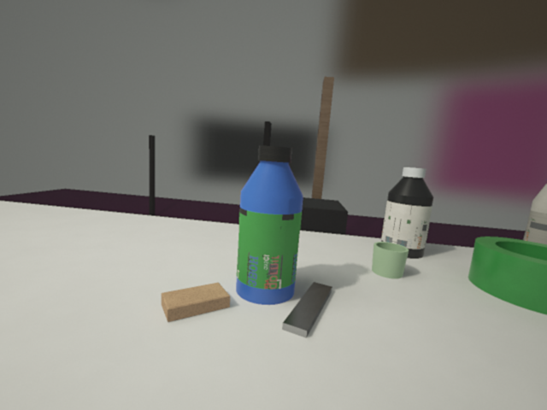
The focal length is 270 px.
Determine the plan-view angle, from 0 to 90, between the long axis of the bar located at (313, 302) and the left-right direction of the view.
~65 degrees
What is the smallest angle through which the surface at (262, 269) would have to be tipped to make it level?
~90 degrees
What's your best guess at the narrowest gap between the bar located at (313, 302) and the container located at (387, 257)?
~8.3 cm
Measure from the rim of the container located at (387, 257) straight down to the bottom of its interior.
~2.5 cm
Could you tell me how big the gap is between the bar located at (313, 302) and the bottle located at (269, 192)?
~1.1 cm
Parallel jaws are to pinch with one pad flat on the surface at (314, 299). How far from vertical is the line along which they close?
~0 degrees
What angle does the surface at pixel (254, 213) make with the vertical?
~1 degree
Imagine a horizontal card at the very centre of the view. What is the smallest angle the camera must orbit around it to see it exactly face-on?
~80 degrees
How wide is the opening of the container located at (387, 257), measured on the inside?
~3.4 cm
